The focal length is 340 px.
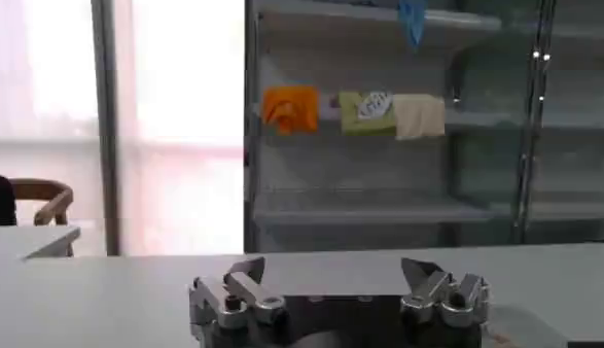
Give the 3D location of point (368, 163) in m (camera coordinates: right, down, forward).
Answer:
(0.312, -0.050, 1.573)

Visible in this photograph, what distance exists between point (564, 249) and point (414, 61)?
1.120 meters

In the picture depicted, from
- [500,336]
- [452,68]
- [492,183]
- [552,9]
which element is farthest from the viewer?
[452,68]

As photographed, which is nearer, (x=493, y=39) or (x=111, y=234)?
(x=493, y=39)

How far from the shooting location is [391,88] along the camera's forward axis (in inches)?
62.03

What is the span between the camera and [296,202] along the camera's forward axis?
4.360 feet

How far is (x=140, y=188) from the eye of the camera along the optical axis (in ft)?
5.615

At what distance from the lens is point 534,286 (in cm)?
51.4

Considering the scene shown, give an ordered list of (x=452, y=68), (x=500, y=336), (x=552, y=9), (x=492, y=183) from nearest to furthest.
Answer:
(x=500, y=336), (x=552, y=9), (x=492, y=183), (x=452, y=68)

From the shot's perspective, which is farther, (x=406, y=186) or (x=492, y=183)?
(x=406, y=186)

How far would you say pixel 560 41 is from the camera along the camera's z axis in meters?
1.442

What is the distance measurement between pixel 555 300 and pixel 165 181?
5.349 ft

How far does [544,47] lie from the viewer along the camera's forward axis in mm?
1095

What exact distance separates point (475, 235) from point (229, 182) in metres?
1.159

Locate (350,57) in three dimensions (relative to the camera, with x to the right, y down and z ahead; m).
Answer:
(0.220, -0.526, 1.536)

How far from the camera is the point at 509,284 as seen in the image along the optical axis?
0.520 metres

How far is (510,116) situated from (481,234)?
0.482 metres

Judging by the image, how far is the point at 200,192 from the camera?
5.647ft

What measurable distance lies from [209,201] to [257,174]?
14.51 inches

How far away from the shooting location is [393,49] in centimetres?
154.3

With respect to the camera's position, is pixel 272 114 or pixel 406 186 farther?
pixel 406 186

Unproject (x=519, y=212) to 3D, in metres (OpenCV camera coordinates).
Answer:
(0.768, 0.136, 1.163)

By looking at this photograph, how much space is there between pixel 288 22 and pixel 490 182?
3.239 feet
